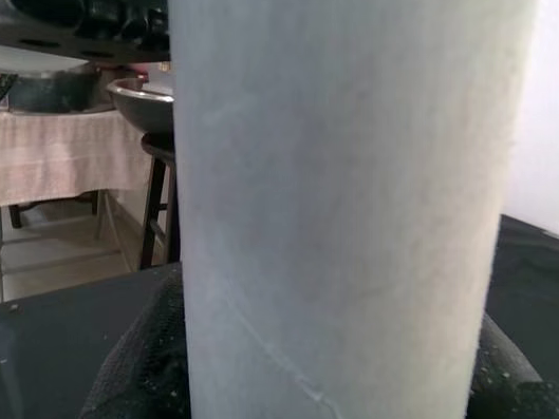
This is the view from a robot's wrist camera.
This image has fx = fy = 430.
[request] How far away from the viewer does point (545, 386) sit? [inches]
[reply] 2.5 in
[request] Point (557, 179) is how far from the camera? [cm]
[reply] 55.5 cm
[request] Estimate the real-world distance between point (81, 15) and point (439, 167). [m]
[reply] 0.066 m
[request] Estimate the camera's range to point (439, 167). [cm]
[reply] 4.8 cm
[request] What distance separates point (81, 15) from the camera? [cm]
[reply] 7.5 cm
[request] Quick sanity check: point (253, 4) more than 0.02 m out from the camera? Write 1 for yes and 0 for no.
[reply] 1
